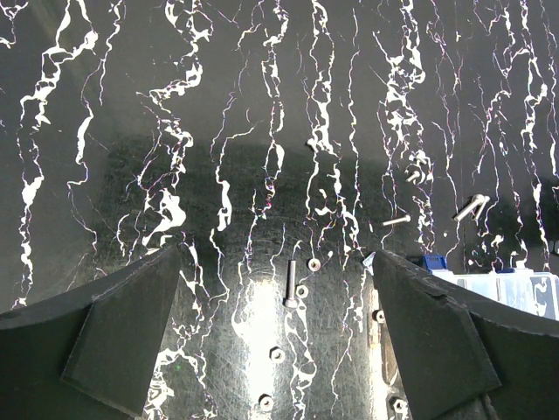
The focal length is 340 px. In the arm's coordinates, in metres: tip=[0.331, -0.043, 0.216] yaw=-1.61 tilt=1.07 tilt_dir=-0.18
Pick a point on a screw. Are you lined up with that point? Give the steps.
Screw: pixel (290, 302)
Where the gripper would land if it went straight down: (224, 267)
Error right in the image ~ 0.067 m
Error up in the image ~ -0.033 m
Image right, in the arm's axes = (cos(yaw), sin(yaw)) = (cos(-1.61), sin(-1.61)) = (-0.039, -0.999)
Image up, in the arm's axes = (-sin(yaw), cos(yaw)) = (0.999, -0.039)
Move = error right * image right + error up * image up = 0.067 * (-0.039, -0.999) + (-0.033) * (0.999, -0.039) = (-0.036, -0.066) m
New position = tip + move = (0.331, -0.043) + (-0.036, -0.066) = (0.295, -0.109) m
Distance to move = sqrt((-0.036)**2 + (-0.066)**2) = 0.075 m
Lined up (within 0.02 m)? 0.075 >= 0.02, so no
